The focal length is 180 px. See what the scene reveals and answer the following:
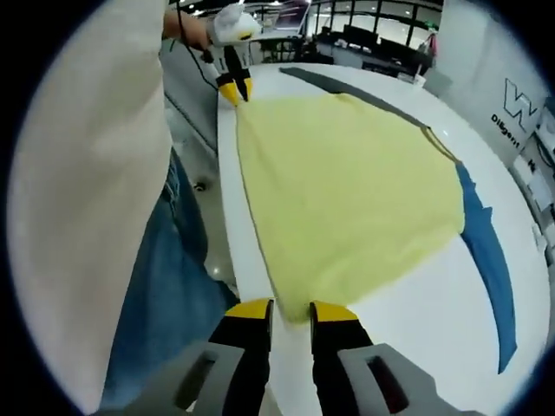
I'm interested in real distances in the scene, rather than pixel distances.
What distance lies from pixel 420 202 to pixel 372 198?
53 mm

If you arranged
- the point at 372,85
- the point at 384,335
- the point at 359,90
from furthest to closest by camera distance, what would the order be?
the point at 372,85 → the point at 359,90 → the point at 384,335

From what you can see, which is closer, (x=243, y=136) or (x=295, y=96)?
(x=243, y=136)

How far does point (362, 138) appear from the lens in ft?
0.602

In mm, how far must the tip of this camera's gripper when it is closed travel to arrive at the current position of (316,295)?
32

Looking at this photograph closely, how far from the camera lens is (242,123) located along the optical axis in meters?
0.191

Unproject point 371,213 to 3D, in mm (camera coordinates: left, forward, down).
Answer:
(-63, 129, -2)

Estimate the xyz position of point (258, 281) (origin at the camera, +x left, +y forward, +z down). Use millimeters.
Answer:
(17, 102, 38)

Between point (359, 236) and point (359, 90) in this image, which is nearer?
point (359, 236)

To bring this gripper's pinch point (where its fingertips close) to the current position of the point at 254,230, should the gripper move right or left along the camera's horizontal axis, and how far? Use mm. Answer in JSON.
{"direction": "left", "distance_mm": 33}

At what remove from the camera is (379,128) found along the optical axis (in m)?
0.200

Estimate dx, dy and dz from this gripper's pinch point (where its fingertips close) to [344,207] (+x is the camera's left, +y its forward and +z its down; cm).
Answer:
(-3.1, 0.4, -6.2)

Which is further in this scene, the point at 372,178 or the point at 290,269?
the point at 372,178

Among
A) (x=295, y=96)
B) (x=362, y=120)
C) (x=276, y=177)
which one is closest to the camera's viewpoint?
(x=276, y=177)

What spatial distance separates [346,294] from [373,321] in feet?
0.084

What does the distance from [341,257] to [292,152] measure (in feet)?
0.337

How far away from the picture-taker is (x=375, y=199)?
0.448 feet

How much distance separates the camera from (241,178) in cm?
14.2

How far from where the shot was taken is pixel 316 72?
357 mm

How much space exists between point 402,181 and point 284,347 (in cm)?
16.8

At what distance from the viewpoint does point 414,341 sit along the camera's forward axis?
79 mm

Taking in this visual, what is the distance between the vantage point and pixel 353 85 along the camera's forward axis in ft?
1.040

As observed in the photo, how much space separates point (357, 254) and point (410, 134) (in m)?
0.219

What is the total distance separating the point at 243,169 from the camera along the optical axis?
14.8cm

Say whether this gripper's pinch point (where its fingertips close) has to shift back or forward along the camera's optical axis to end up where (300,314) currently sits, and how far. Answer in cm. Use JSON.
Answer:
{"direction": "back", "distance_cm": 3.6}

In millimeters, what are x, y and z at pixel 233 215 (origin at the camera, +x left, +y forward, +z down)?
(37, 124, -1)

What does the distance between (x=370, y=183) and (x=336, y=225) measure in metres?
0.057
